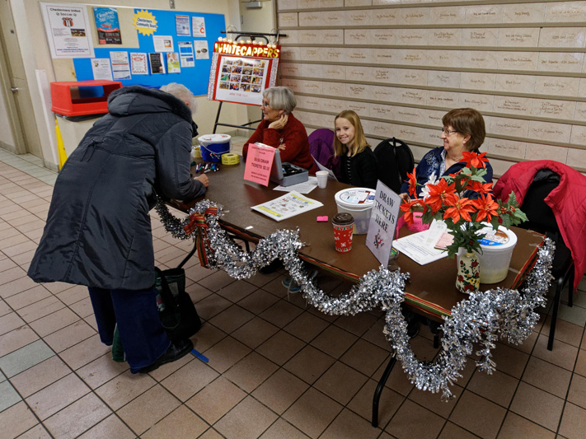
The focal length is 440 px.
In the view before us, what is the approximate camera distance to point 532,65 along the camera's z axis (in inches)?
122

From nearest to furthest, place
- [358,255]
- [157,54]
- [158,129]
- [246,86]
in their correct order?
[358,255], [158,129], [246,86], [157,54]

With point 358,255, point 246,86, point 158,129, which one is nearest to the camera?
point 358,255

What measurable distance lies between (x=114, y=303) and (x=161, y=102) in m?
1.11

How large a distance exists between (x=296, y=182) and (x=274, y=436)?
59.0 inches

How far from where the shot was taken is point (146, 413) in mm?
2288

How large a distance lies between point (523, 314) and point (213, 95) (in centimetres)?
455

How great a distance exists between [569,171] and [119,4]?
5930 millimetres

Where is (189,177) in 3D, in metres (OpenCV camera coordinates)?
(-0.58, -0.24, 2.48)

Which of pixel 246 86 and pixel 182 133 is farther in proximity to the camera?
pixel 246 86

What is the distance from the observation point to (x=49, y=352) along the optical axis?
2766 millimetres

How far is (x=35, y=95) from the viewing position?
5.99 metres

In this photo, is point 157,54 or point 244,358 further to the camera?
point 157,54

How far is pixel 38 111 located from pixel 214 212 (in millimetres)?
5094

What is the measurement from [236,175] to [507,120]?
203 cm

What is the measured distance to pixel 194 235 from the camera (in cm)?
256

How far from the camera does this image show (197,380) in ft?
8.21

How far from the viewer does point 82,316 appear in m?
3.11

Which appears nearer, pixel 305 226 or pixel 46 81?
pixel 305 226

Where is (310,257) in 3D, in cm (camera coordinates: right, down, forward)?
(8, 17, 199)

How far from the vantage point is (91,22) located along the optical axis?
5834 mm

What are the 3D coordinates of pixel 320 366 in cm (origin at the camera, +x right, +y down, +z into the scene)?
(16, 85, 257)

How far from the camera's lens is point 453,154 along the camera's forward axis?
110 inches
